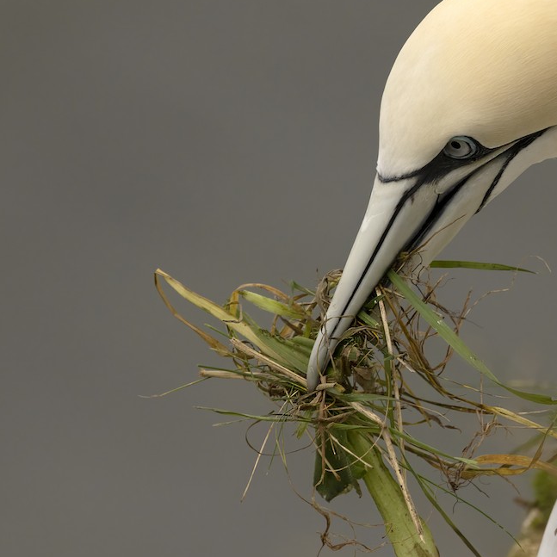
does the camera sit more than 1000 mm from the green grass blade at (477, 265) nope
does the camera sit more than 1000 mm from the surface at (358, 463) nope
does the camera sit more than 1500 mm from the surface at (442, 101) nope
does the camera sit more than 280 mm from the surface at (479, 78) yep
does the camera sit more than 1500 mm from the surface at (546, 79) nope
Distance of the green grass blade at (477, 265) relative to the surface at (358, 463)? 11.2 cm
